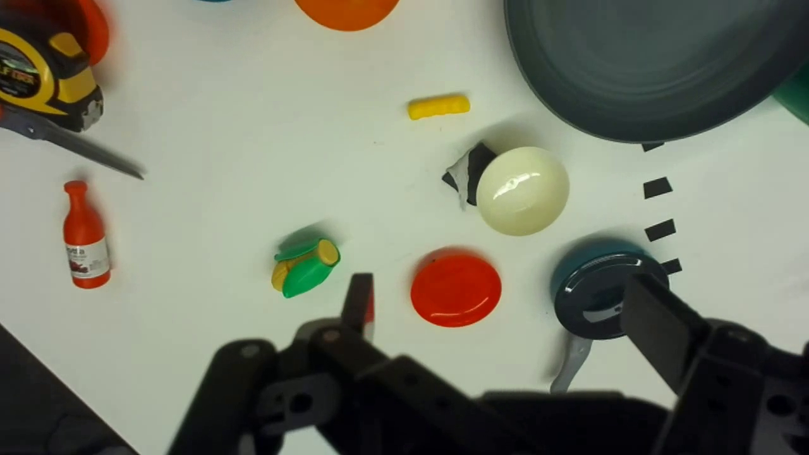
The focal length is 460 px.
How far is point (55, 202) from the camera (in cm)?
45.3
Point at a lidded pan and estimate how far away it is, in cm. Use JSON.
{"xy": [600, 291], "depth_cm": 47.2}
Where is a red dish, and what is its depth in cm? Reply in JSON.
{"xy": [456, 288], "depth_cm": 50.3}
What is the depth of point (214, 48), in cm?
38.2
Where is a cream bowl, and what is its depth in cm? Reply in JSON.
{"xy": [522, 191], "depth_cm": 42.0}
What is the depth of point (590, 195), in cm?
45.5
